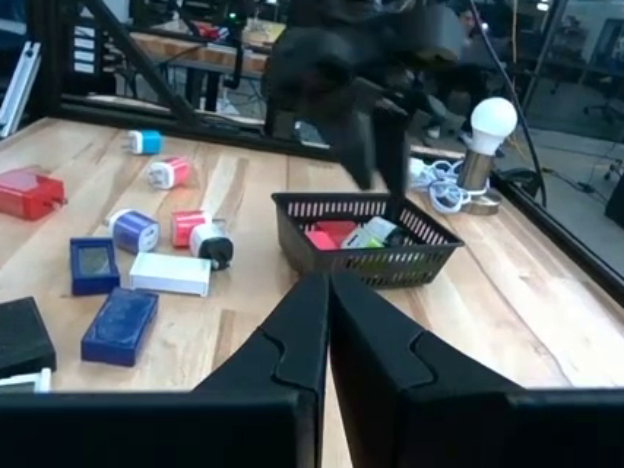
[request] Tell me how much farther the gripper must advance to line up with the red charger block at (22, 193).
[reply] 32.2 centimeters
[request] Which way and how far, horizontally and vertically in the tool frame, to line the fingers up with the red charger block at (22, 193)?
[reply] left 26.1 centimeters and down 7.6 centimeters
